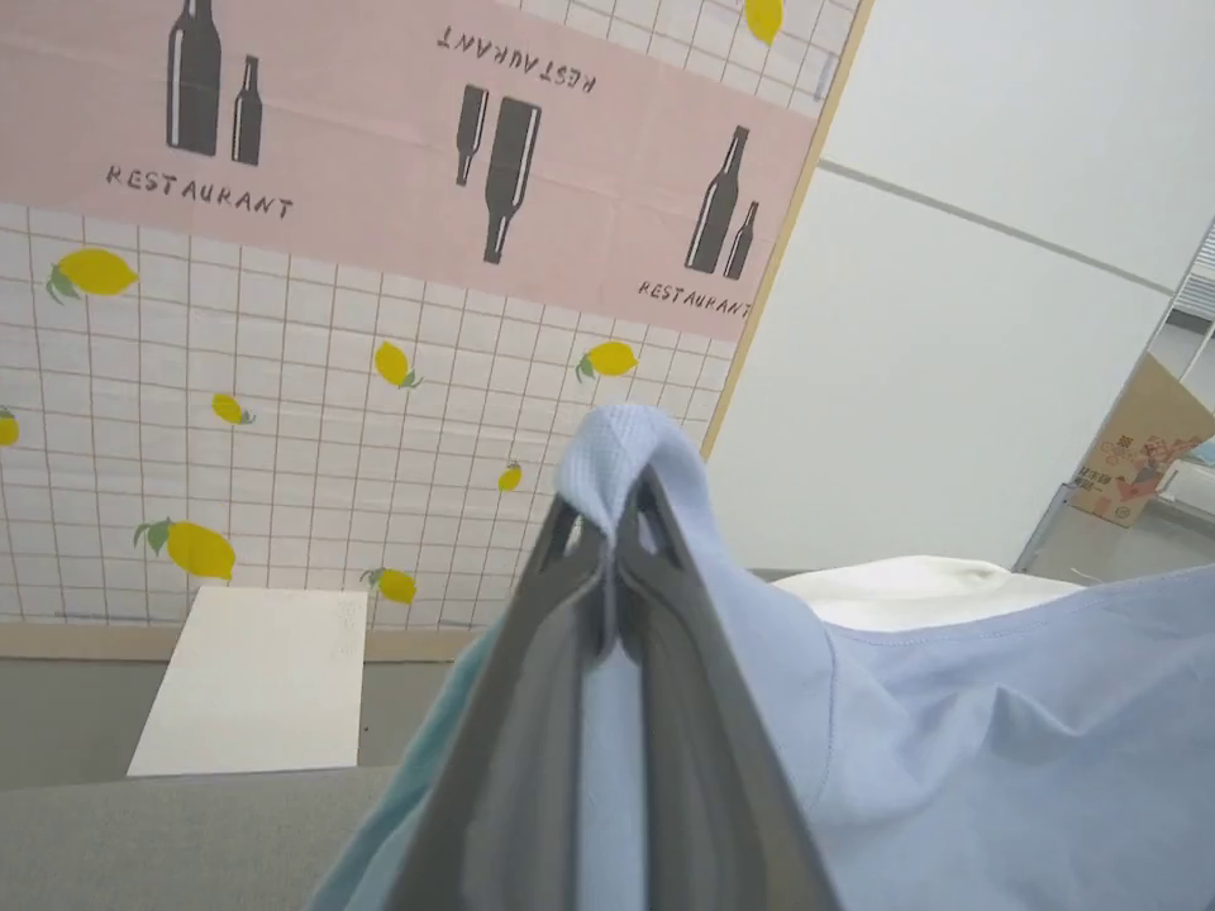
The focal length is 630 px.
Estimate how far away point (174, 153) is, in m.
0.583
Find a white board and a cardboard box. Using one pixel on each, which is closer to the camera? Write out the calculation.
White board: pixel (258, 683), depth: about 69.3 cm
Cardboard box: pixel (1142, 444), depth: about 204.6 cm
Compare the depths: 69.3 < 204.6
Answer: white board
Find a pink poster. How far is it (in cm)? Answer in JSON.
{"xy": [282, 166], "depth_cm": 61.3}
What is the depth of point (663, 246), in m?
0.754
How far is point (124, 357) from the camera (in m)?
0.651
